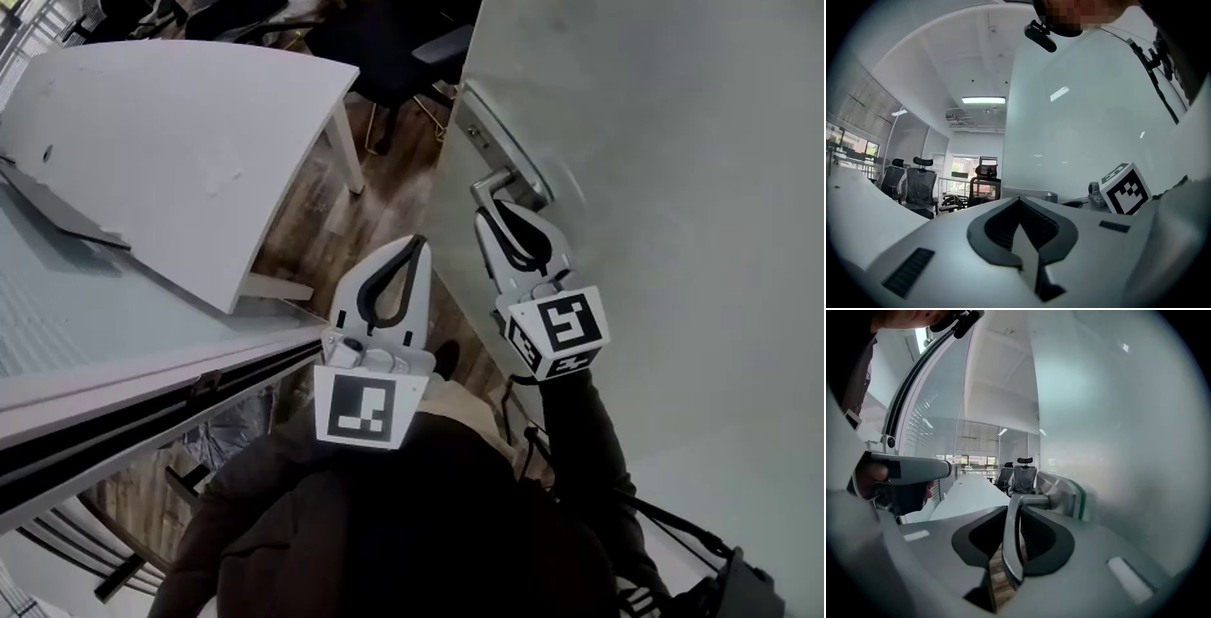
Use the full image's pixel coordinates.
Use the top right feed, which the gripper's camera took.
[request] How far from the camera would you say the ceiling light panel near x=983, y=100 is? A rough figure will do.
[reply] 2.2 m
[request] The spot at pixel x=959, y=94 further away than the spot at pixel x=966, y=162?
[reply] no
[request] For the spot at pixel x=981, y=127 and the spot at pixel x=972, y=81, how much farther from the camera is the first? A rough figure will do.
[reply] 1.5 m
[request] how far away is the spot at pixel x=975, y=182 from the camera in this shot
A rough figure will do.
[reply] 1.1 m
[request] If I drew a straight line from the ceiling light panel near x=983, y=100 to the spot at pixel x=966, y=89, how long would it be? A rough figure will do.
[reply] 1.3 m
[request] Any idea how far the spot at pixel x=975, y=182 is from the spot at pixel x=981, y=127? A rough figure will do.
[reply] 3.3 m
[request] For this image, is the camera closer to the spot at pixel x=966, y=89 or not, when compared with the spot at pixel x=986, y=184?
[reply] no
